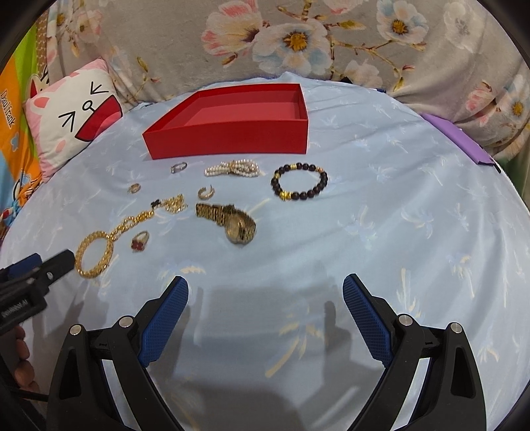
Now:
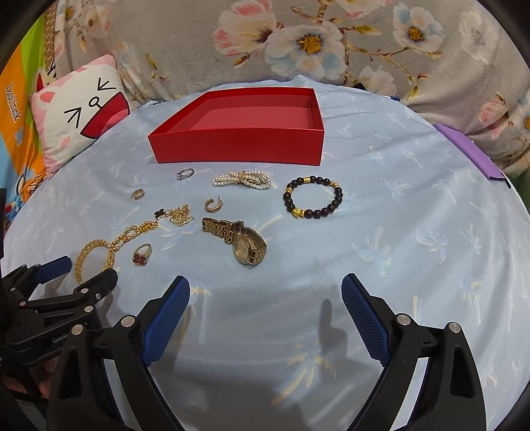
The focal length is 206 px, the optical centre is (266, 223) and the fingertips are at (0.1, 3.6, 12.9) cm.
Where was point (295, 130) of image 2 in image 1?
[282, 122]
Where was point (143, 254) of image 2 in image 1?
[141, 240]
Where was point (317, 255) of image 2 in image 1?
[305, 232]
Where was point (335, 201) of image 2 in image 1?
[320, 184]
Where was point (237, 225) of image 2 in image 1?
[228, 209]
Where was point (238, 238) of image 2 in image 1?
[229, 219]
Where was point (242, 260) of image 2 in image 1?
[233, 238]
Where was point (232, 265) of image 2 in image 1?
[224, 244]
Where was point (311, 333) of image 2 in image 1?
[302, 303]
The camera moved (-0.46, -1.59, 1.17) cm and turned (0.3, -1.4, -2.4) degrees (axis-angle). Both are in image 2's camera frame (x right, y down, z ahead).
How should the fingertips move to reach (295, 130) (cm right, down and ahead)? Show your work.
Match in image 1: (282, 122)
Lens distortion: small
Without the rotation = (282, 122) rotated by (-0.3, 1.4, 2.4) degrees = (291, 124)
Disparity in y = 124 - 130 = -6 px, too small to triangulate
Depth by eye: about 21.4 cm
Right of the camera: about 3.3 cm
Down from the camera: about -10.5 cm
From the fingertips = (right, down, depth) - fingertips = (3.3, -10.5, 21.4) - (0.1, 3.6, 12.9) = (3.2, -14.1, 8.5) cm
Would the fingertips close on that exact spot? no
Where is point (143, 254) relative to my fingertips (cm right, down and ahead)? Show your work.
Match in image 1: (141, 240)
Lens distortion: too large to triangulate
Depth by eye: about 16.1 cm
Right of the camera: about -11.1 cm
Down from the camera: about 2.8 cm
From the fingertips = (right, down, depth) - fingertips = (-11.1, 2.8, 16.1) - (0.1, 3.6, 12.9) = (-11.2, -0.8, 3.2) cm
Would the fingertips close on that exact spot? no
